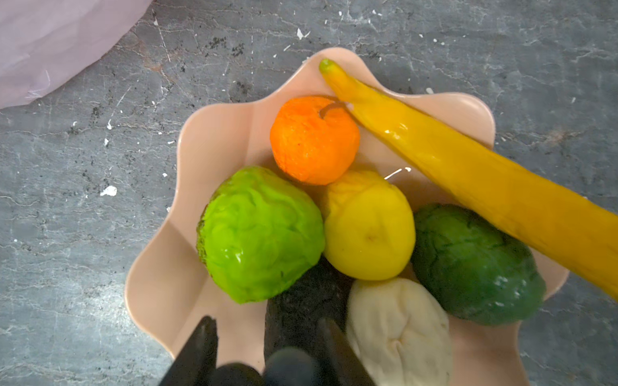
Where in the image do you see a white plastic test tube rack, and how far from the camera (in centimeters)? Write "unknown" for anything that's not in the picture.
unknown
